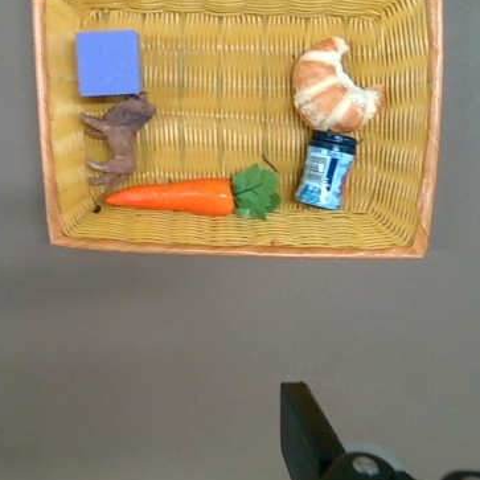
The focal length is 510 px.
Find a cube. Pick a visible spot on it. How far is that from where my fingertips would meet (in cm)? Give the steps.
Where the fingertips would meet: at (132, 392), depth ~ 16.4 cm
Cube: at (107, 54), depth ~ 49.5 cm
Forward = object depth - fingertip depth = 49.5 - 16.4 = 33.1 cm
Right of the fingertips ~ -4.5 cm
Down from the fingertips ~ -20.6 cm
Total distance = sqrt(forward**2 + right**2 + down**2) = sqrt(33.1**2 + (-4.5)**2 + (-20.6)**2) = 39.2 cm
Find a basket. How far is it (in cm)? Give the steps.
Pixel: (225, 28)
Edges: (39, 109), (439, 109)
Apparent span = 439 - 39 = 400 px
Actual span ~ 39.0 cm
Distance = focal length * actual span / apparent span = 510 * 39.0 / 400 = 49.7 cm
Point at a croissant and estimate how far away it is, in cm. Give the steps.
Pixel: (331, 103)
Edges: (304, 55), (361, 126)
Apparent span = sqrt((361 - 304)**2 + (126 - 55)**2) = 91 px
Actual span ~ 9.3 cm
Distance = focal length * actual span / apparent span = 510 * 9.3 / 91 = 52.1 cm
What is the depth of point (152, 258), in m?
0.595
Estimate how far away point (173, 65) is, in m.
0.558
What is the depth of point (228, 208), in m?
0.548
